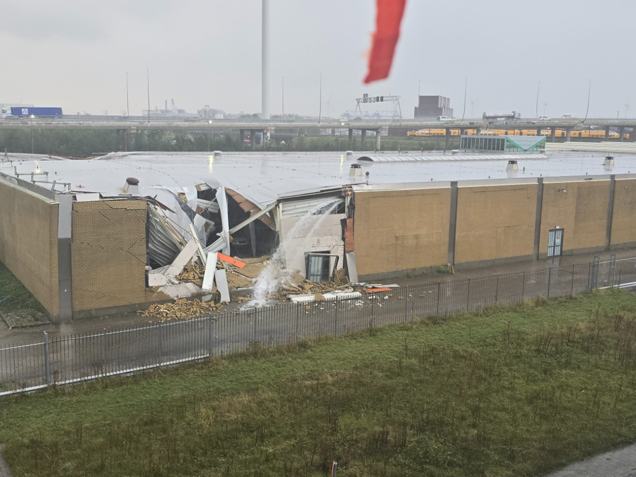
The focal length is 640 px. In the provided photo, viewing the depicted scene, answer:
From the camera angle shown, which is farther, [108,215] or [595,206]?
[595,206]

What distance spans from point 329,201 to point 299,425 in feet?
42.2

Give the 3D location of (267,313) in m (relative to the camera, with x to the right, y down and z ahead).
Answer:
(-1.47, 2.21, 18.75)

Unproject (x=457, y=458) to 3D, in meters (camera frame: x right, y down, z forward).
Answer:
(2.46, 3.90, 11.21)

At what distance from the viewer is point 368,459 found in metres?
11.1

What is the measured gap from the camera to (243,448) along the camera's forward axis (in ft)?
37.7

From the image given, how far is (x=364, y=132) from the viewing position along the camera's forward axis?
3026 inches

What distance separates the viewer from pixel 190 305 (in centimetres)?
2055

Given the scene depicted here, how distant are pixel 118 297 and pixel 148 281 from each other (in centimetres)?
103

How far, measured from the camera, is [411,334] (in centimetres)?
1809

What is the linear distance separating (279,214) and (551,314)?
10.1m

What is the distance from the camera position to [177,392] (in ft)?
45.8

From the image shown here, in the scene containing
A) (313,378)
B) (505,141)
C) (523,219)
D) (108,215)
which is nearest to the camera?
(313,378)

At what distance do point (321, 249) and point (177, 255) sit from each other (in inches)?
209

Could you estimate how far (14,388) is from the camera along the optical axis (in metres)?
14.1

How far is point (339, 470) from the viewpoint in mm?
10767

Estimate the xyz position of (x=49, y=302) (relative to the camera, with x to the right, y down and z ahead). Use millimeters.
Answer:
(-8038, 1905, 19356)

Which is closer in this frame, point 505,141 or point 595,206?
point 595,206

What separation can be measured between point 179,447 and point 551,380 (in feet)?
28.2

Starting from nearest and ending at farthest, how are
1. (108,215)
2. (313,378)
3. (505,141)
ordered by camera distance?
(313,378) < (108,215) < (505,141)

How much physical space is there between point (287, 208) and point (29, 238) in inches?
349

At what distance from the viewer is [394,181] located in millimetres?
26837
